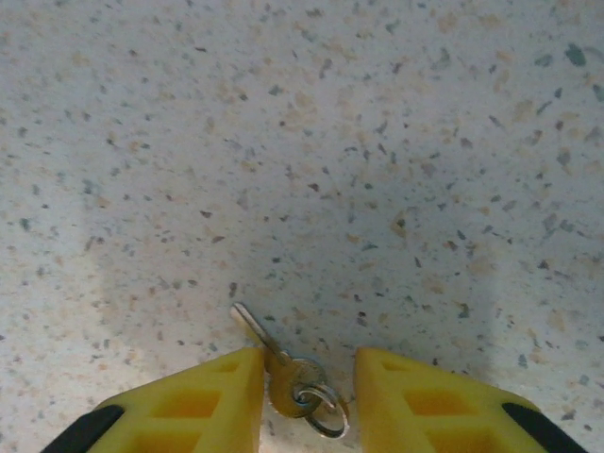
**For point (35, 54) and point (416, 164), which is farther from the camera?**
Point (35, 54)

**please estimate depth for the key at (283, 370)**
97 millimeters

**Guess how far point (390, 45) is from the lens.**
87 millimeters

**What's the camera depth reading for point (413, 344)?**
91 millimeters

